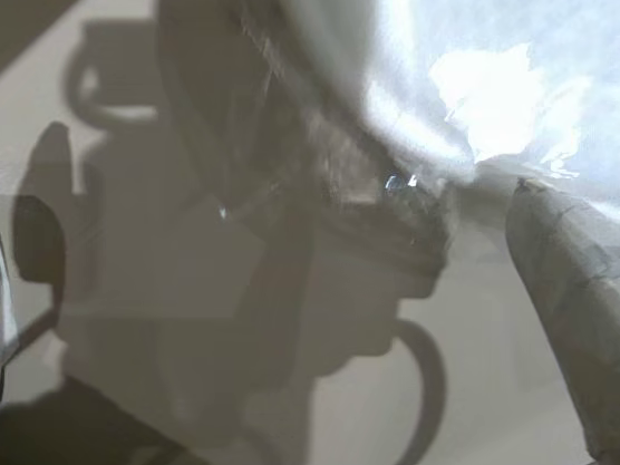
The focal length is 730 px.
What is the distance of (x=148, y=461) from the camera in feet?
0.88

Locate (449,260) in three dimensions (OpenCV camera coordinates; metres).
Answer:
(0.043, 0.009, 0.244)

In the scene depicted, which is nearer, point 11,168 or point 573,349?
point 573,349

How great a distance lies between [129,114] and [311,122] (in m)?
0.06

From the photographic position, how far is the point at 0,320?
0.789 ft

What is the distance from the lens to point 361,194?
23.3cm

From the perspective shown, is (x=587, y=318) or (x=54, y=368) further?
(x=54, y=368)

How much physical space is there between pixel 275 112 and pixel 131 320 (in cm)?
8.8

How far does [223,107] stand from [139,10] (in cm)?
3.8

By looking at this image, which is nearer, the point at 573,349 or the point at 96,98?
the point at 573,349

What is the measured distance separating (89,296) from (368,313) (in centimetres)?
9.5

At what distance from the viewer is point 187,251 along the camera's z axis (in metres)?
0.24

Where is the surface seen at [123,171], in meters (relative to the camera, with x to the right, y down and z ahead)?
(-0.060, -0.020, 0.224)

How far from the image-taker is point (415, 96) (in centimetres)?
17.6

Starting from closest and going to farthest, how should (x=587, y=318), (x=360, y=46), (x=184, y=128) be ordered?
1. (x=587, y=318)
2. (x=360, y=46)
3. (x=184, y=128)

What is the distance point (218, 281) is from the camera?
0.790ft

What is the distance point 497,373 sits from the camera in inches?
10.16

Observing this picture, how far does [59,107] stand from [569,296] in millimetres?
155

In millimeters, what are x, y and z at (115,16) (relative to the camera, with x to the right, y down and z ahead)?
(-58, -64, 207)

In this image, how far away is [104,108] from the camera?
21.6 centimetres

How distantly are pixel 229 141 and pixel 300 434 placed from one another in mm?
112

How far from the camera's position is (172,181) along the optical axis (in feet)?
0.74

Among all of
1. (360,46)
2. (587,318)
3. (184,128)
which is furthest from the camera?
(184,128)
